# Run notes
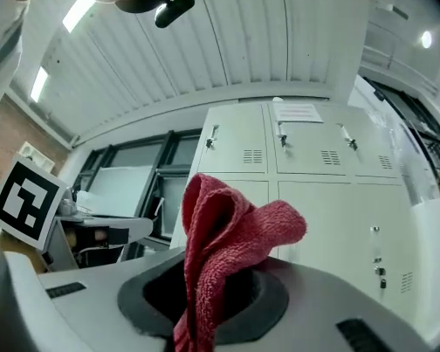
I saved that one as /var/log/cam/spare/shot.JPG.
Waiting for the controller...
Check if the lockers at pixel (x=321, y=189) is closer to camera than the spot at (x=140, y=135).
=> Yep.
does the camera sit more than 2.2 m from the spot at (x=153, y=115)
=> Nope.
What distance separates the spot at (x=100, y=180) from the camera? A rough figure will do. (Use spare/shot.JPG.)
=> About 1.9 m.
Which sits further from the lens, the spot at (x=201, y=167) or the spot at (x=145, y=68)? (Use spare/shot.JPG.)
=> The spot at (x=145, y=68).
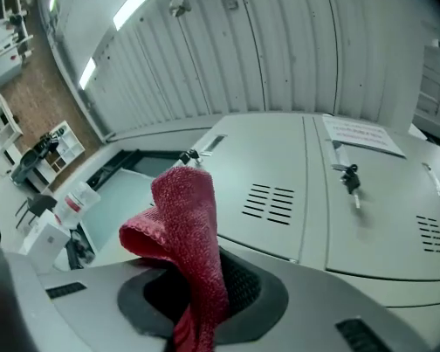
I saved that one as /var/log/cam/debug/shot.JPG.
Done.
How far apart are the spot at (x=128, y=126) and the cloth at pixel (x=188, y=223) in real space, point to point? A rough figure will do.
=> About 3.7 m.
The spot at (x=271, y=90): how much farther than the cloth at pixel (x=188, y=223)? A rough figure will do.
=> About 1.1 m.
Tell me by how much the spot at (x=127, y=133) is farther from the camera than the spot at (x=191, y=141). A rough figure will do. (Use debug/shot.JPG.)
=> About 1.0 m.
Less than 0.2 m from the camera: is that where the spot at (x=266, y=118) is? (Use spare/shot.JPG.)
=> Nope.
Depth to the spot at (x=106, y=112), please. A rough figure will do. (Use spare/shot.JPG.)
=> About 1.9 m.
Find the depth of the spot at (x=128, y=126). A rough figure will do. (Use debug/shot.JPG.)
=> About 2.7 m.
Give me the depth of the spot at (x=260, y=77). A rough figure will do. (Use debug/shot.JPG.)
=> About 1.1 m.
